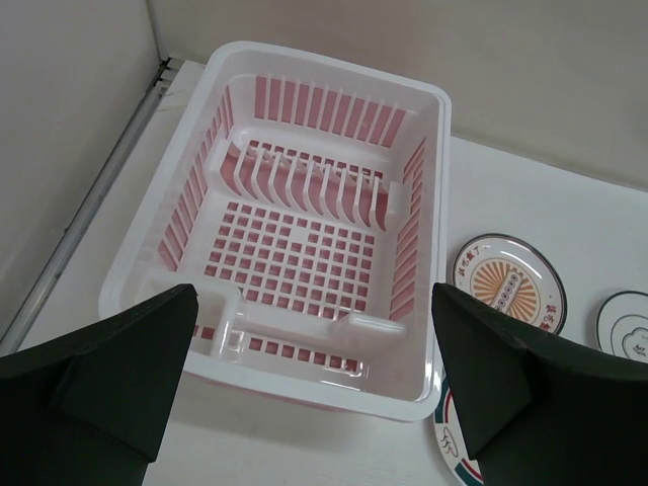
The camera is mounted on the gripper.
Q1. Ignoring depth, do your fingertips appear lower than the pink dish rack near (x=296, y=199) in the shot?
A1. yes

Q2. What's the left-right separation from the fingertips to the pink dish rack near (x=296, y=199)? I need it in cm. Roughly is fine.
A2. 4 centimeters left

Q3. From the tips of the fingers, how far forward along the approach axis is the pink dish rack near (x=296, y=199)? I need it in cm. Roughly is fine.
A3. 32 centimeters

